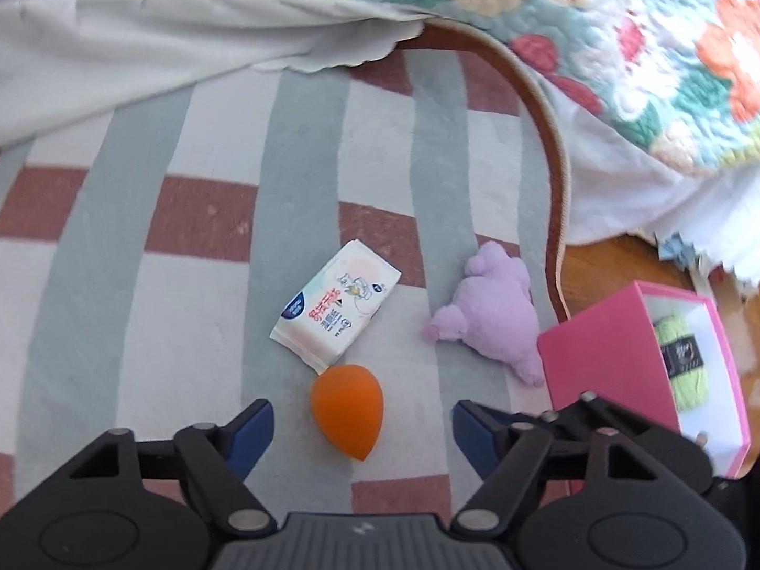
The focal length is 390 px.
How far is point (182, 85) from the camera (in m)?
0.254
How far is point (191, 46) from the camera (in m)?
0.232
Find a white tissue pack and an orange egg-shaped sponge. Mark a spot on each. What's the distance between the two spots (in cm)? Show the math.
White tissue pack: pixel (334, 312), depth ≈ 23.0 cm
Orange egg-shaped sponge: pixel (349, 417), depth ≈ 19.9 cm
Offset across the image ≈ 5.5 cm
Depth offset = 23.0 - 19.9 = 3.1 cm
Total distance = √(offset across the image² + depth offset²) = √(5.5² + 3.1²) = 6.3 cm
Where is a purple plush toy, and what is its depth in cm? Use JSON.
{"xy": [496, 312], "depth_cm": 26.4}
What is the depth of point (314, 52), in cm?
29.1
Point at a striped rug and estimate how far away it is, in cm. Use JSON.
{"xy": [147, 317], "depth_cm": 20.5}
